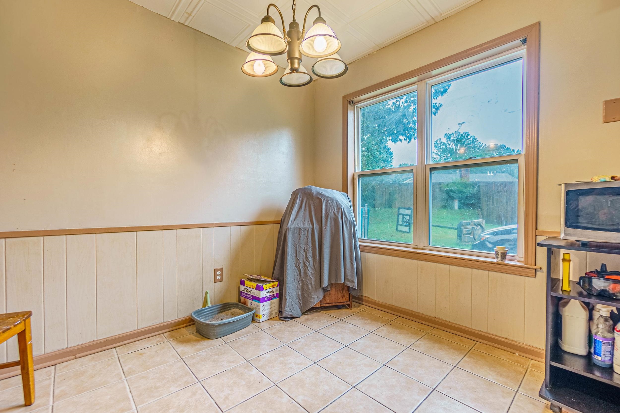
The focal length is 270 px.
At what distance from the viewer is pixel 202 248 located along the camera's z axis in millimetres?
2535

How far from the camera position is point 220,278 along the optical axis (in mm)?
2652

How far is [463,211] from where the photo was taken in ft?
7.71

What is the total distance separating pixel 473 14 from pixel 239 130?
2.24 metres

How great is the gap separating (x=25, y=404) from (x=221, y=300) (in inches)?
54.4

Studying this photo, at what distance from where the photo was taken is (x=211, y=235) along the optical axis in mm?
2590

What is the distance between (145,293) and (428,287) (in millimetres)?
2398

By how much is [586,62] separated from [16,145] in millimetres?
3644

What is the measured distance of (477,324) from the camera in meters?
2.17

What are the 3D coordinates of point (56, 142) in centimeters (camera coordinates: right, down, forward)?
(-172, -44, 187)

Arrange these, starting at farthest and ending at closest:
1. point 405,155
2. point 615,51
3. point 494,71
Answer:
point 405,155
point 494,71
point 615,51

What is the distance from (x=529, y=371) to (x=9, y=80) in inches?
149

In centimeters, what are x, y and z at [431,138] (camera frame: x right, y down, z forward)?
(115, -64, 260)

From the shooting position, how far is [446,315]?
2.34 metres

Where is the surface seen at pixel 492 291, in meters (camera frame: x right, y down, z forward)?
(1.39, 0.65, 2.10)

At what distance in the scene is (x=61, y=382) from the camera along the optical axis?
165 centimetres

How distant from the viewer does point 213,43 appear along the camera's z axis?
262 cm

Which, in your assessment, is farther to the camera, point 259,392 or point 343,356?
point 343,356

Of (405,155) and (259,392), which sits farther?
(405,155)

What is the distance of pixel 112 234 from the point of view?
207cm

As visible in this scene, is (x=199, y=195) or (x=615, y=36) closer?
(x=615, y=36)

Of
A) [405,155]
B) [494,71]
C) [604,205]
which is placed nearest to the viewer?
[604,205]

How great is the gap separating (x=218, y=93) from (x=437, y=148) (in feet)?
7.01
